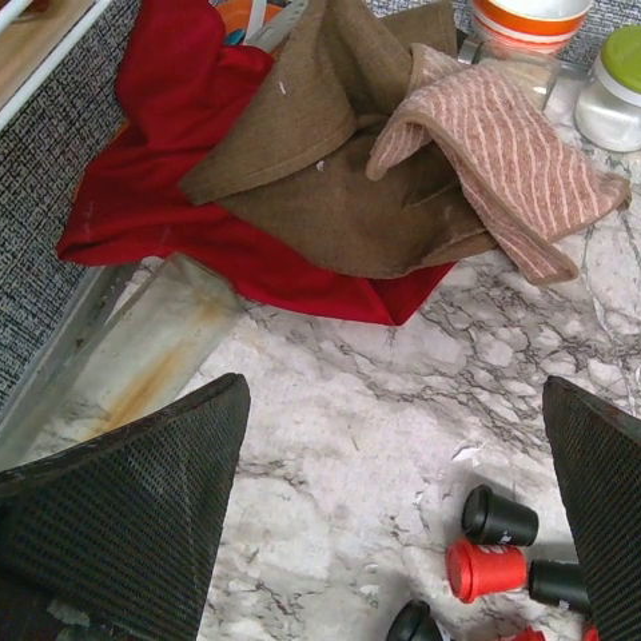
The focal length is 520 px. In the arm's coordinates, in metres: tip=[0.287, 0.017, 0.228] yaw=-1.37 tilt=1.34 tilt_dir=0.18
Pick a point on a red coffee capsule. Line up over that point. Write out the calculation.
Red coffee capsule: at (481, 570)
Going straight down, the gripper lands at: (360, 497)
Offset right in the image ≈ 0.073 m
Offset up in the image ≈ -0.044 m
Image right, in the arm's axes = (cos(yaw), sin(yaw)) = (cos(-1.37), sin(-1.37)) = (0.199, -0.980)
Image up, in the arm's axes = (-sin(yaw), cos(yaw)) = (0.980, 0.199)
Move = offset right · image right + offset up · image up = 0.073 · (0.199, -0.980) + (-0.044) · (0.980, 0.199) = (-0.029, -0.080) m
New position = tip + move = (0.287, 0.017) + (-0.029, -0.080) = (0.258, -0.063) m
Distance to move = √((-0.029)² + (-0.080)²) = 0.085 m
Lined up before moving (within 0.02 m)? 0.085 ≥ 0.02, so no
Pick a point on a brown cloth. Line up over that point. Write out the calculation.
Brown cloth: at (534, 187)
Going straight down, the gripper lands at: (360, 497)
Offset right in the image ≈ 0.128 m
Offset up in the image ≈ 0.230 m
Image right, in the arm's axes = (cos(yaw), sin(yaw)) = (cos(-1.37), sin(-1.37)) = (0.199, -0.980)
Image up, in the arm's axes = (-sin(yaw), cos(yaw)) = (0.980, 0.199)
Move = offset right · image right + offset up · image up = 0.128 · (0.199, -0.980) + 0.230 · (0.980, 0.199) = (0.251, -0.080) m
New position = tip + move = (0.287, 0.017) + (0.251, -0.080) = (0.538, -0.063) m
Distance to move = √(0.251² + (-0.080)²) = 0.263 m
Lined up before moving (within 0.02 m)? 0.263 ≥ 0.02, so no
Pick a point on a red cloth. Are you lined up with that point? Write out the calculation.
Red cloth: at (183, 87)
Going straight down, the gripper lands at: (360, 497)
Offset right in the image ≈ -0.162 m
Offset up in the image ≈ 0.324 m
Image right, in the arm's axes = (cos(yaw), sin(yaw)) = (cos(-1.37), sin(-1.37)) = (0.199, -0.980)
Image up, in the arm's axes = (-sin(yaw), cos(yaw)) = (0.980, 0.199)
Move = offset right · image right + offset up · image up = -0.162 · (0.199, -0.980) + 0.324 · (0.980, 0.199) = (0.285, 0.223) m
New position = tip + move = (0.287, 0.017) + (0.285, 0.223) = (0.572, 0.240) m
Distance to move = √(0.285² + 0.223²) = 0.362 m
Lined up (within 0.02 m)? 0.362 ≥ 0.02, so no
